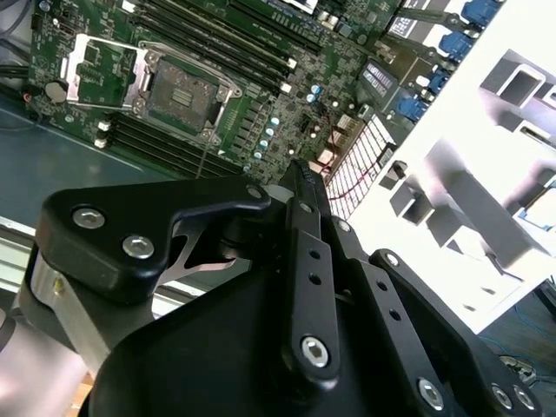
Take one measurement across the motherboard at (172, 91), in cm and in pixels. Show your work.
Physical span ≈ 31.6 cm
Endpoints: (36, 91), (356, 91)
Span in pixels = 356 - 36 = 320 px
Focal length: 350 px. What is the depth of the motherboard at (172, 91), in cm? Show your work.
Depth = focal length × physical span / span in pixels = 350 × 31.6 / 320 = 34.6 cm
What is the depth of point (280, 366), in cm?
6.3
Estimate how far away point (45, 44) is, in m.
0.318
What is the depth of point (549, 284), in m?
1.143
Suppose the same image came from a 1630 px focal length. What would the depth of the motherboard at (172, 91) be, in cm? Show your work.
Depth = focal length × physical span / span in pixels = 1630 × 31.6 / 320 = 161.0 cm
